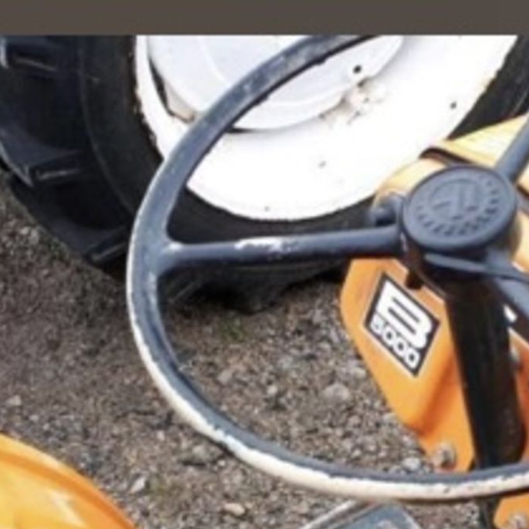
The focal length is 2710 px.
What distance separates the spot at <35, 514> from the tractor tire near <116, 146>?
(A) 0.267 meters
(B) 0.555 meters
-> (B) 0.555 meters
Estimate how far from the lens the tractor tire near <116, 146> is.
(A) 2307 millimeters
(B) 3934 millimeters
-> (A) 2307 millimeters
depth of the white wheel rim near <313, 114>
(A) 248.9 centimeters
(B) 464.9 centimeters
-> (A) 248.9 centimeters
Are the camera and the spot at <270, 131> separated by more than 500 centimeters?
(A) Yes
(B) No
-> (B) No
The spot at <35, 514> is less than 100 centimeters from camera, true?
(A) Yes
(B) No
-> (B) No
